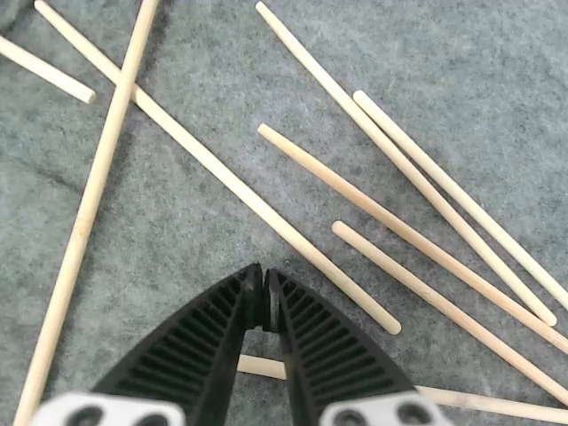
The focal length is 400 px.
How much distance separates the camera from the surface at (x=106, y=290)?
About 0.145 m from the camera.
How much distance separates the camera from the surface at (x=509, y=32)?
About 0.210 m from the camera.
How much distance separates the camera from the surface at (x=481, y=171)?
About 0.187 m from the camera.
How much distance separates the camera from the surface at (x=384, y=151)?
About 0.179 m from the camera.
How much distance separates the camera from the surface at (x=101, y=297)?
About 0.144 m from the camera.
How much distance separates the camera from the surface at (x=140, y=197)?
About 0.154 m from the camera.
